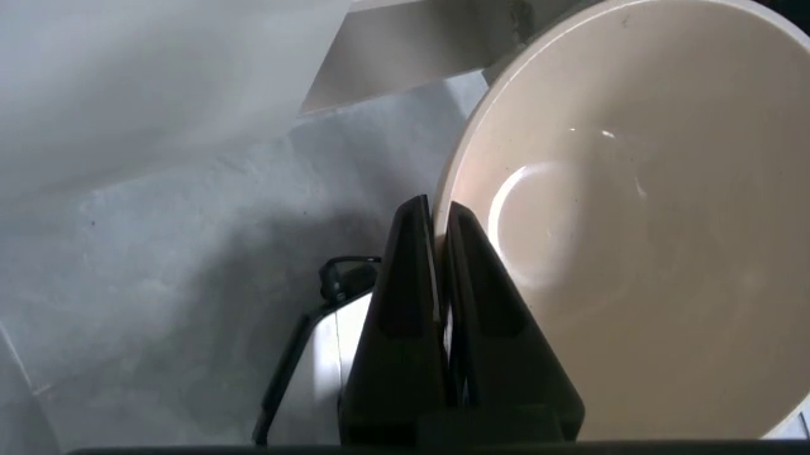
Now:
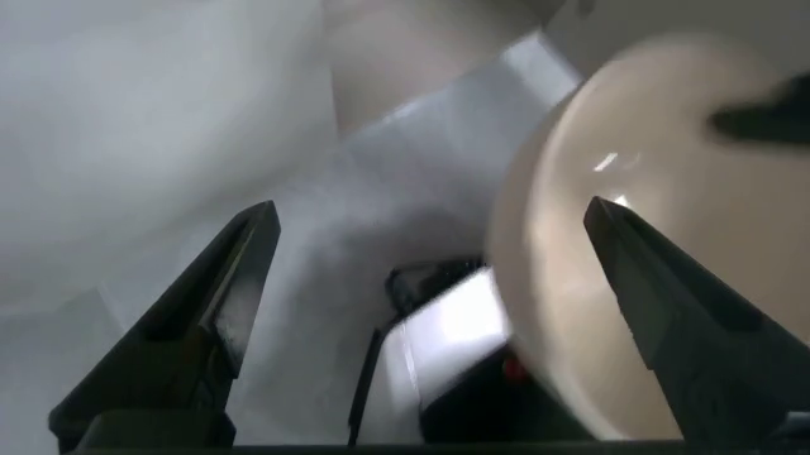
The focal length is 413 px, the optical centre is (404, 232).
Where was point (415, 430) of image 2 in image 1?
[333, 414]
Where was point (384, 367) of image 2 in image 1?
[311, 354]
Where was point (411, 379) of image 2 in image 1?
[336, 368]
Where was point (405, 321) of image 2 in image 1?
[336, 310]
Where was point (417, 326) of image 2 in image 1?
[348, 316]
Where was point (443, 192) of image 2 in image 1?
[373, 194]
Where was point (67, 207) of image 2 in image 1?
[4, 137]
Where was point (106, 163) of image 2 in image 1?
[78, 100]
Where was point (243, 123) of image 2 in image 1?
[226, 90]
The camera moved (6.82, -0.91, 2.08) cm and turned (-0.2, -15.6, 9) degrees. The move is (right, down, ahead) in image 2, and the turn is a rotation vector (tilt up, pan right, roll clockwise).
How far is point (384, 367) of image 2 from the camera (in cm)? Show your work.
In image 1: (311, 354)
Lens distortion: small
Without the rotation = (311, 354) rotated by (0.2, 15.6, -9) degrees = (444, 354)
Shift in x = 444 - 384 = 60 px
Pixels from centre = 444 - 404 = 40 px
Depth = (focal length × move right - pixels from centre × move ahead) / shift = (413 × 6.82 - 40 × 2.08) / 60 = (2816.66 - 83.2) / 60 = 2733.46 / 60 = 45.6 cm
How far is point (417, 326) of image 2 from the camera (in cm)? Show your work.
In image 1: (348, 316)
Lens distortion: small
Without the rotation = (348, 316) rotated by (0.2, 15.6, -9) degrees = (475, 314)
Shift in x = 475 - 417 = 58 px
Pixels from centre = 475 - 404 = 71 px
Depth = (focal length × move right - pixels from centre × move ahead) / shift = (413 × 6.82 - 71 × 2.08) / 58 = (2816.66 - 147.68) / 58 = 2668.98 / 58 = 46.0 cm
